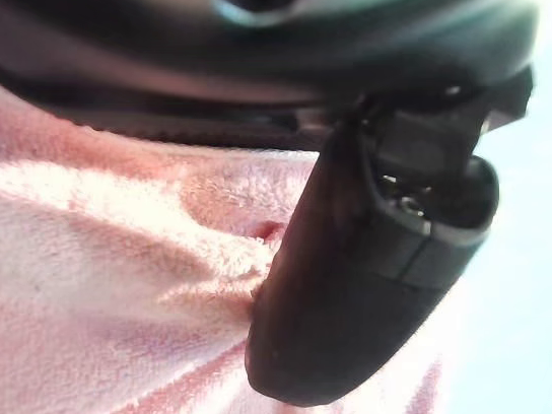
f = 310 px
Measure pixel (x=28, y=255) to pixel (x=395, y=226), straight line.
1. 1.6 inches
2. 2.6 inches
3. 4.2 inches
Answer: 3
If I drew a straight line from pixel (x=248, y=209) to pixel (x=298, y=232), how long would it be?
1. 1.3 inches
2. 4.4 inches
3. 2.4 inches
4. 0.7 inches
Answer: 1
For pixel (x=495, y=66) and pixel (x=248, y=209), whose distance to the camera is larger?
1. pixel (x=248, y=209)
2. pixel (x=495, y=66)
Answer: 1
If you measured straight from pixel (x=305, y=240) to pixel (x=65, y=315) with a ruler, what would you get?
1. 1.8 inches
2. 3.5 inches
Answer: 2
From the camera, how far is pixel (x=65, y=315)?
1. 3.9 inches
2. 1.8 inches
3. 0.8 inches
4. 0.4 inches
Answer: 1
What's nearer the camera in this picture, pixel (x=305, y=240) or pixel (x=28, y=255)?
1. pixel (x=305, y=240)
2. pixel (x=28, y=255)
Answer: 1
what depth is pixel (x=298, y=232) at
1. 1.4 inches
2. 2.8 inches
3. 3.9 inches
4. 2.0 inches
Answer: 2
